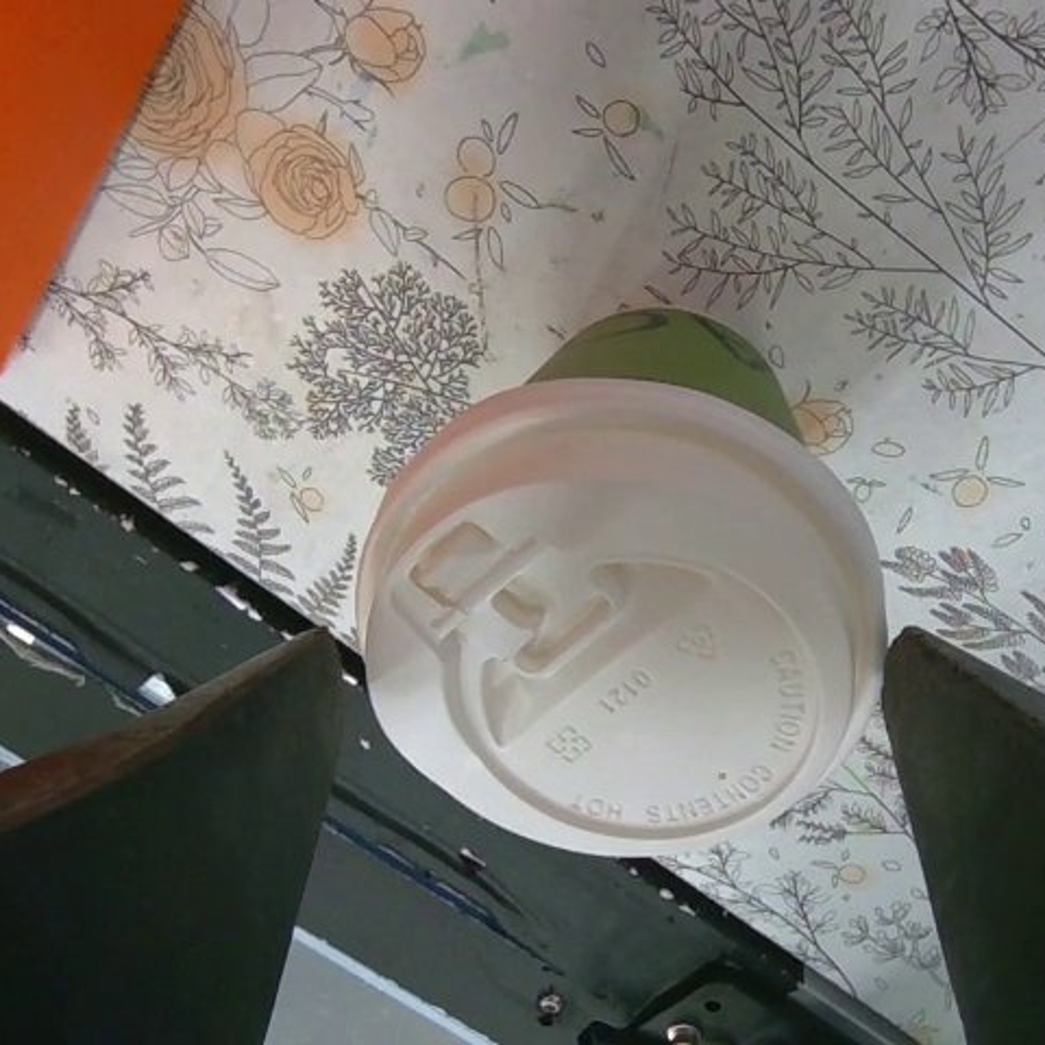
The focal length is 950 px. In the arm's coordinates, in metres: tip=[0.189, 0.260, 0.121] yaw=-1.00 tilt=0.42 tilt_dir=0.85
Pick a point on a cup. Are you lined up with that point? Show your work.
Cup: at (623, 630)
Where the gripper would land: (611, 649)
Gap right in the image ≈ 0.003 m
Gap up in the image ≈ 0.004 m
Image right, in the arm's axes = (cos(yaw), sin(yaw)) = (cos(-1.00), sin(-1.00)) = (0.540, -0.841)
Image up, in the arm's axes = (-sin(yaw), cos(yaw)) = (0.841, 0.540)
Move = gap right * image right + gap up * image up = 0.003 * (0.540, -0.841) + 0.004 * (0.841, 0.540) = (0.005, 0.000) m
Goal = tip + move = (0.189, 0.260) + (0.005, 0.000) = (0.194, 0.260) m
Length of the move = sqrt(0.005^2 + 0.000^2) = 0.005 m
Lined up (within 0.02 m)? 0.005 < 0.02, so yes
